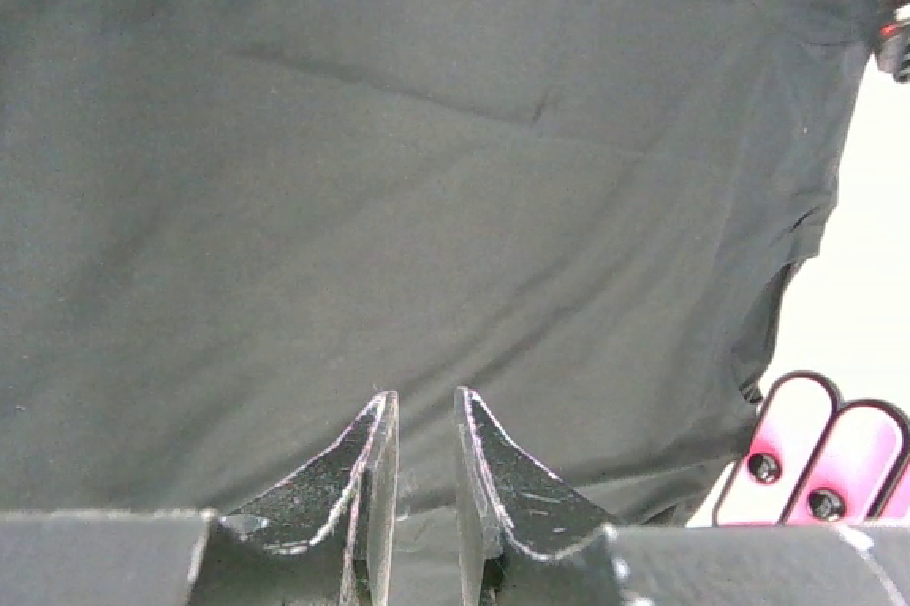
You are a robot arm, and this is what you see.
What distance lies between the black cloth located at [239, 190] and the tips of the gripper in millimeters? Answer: 162
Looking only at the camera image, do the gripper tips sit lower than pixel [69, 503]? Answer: no
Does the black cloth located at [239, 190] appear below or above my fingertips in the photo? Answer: above
